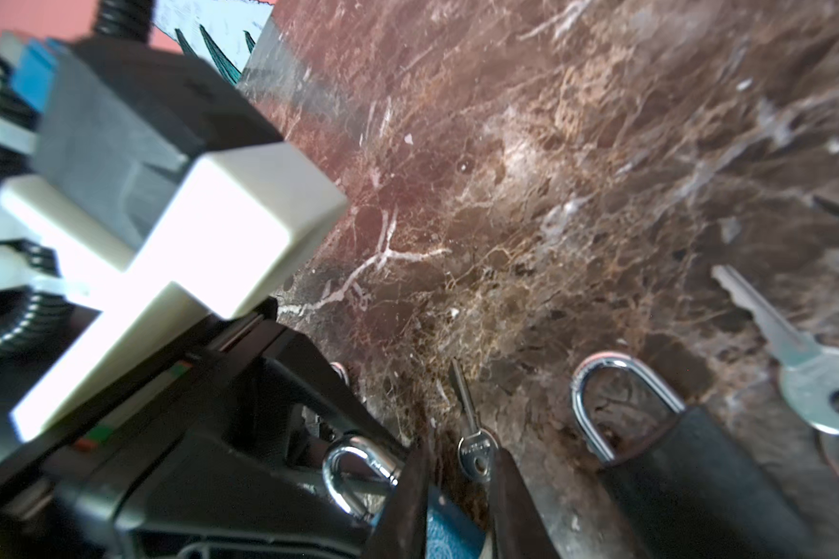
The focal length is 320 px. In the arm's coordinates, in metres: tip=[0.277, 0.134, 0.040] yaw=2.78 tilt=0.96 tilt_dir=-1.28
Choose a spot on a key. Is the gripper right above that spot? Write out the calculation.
Key: pixel (822, 371)
Spot straight below the gripper: (505, 448)
Gap right in the image ≈ 0.082 m
Gap up in the image ≈ 0.024 m
Image right, in the arm's axes = (cos(yaw), sin(yaw)) = (cos(2.78), sin(2.78)) = (-0.935, 0.354)
Image up, in the arm's axes = (-sin(yaw), cos(yaw)) = (-0.354, -0.935)
Move = gap right × image right + gap up × image up = 0.082 × (-0.935, 0.354) + 0.024 × (-0.354, -0.935) = (-0.085, 0.007) m
Goal = tip + move = (0.277, 0.134) + (-0.085, 0.007) = (0.192, 0.141) m
Length of the move = √((-0.085)² + 0.007²) = 0.085 m
Lined up (within 0.02 m)? 0.085 ≥ 0.02, so no
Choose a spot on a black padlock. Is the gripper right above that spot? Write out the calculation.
Black padlock: pixel (701, 504)
Spot straight below the gripper: (505, 448)
Gap right in the image ≈ 0.057 m
Gap up in the image ≈ -0.002 m
Image right, in the arm's axes = (cos(yaw), sin(yaw)) = (cos(2.78), sin(2.78)) = (-0.935, 0.354)
Image up, in the arm's axes = (-sin(yaw), cos(yaw)) = (-0.354, -0.935)
Move = gap right × image right + gap up × image up = 0.057 × (-0.935, 0.354) + (-0.002) × (-0.354, -0.935) = (-0.053, 0.022) m
Goal = tip + move = (0.277, 0.134) + (-0.053, 0.022) = (0.224, 0.156) m
Length of the move = √((-0.053)² + 0.022²) = 0.057 m
Lined up (within 0.02 m)? 0.057 ≥ 0.02, so no
